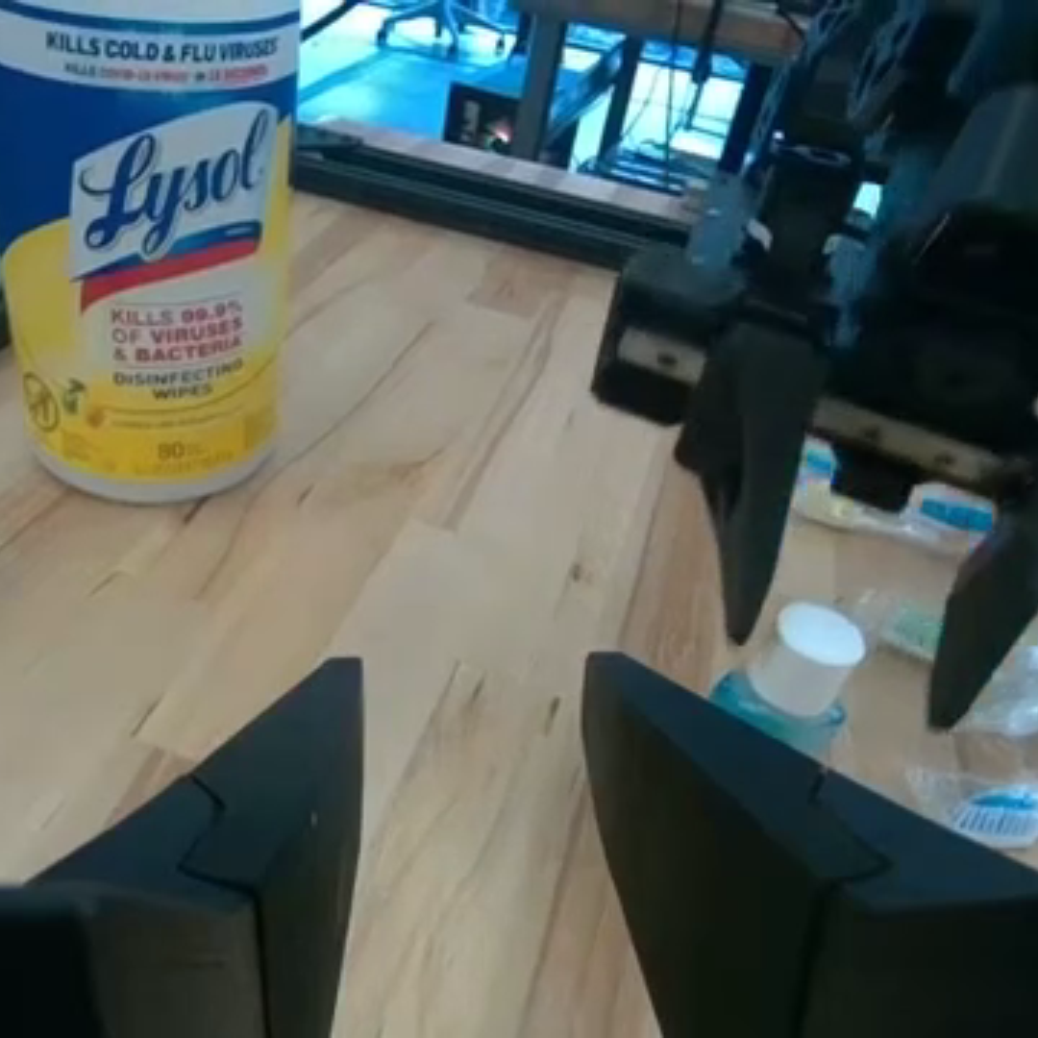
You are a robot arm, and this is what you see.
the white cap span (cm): 2.7
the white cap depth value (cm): 22.9
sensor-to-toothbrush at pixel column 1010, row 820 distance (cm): 29.6
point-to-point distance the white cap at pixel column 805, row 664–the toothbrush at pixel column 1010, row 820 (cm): 13.1
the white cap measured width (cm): 1.8
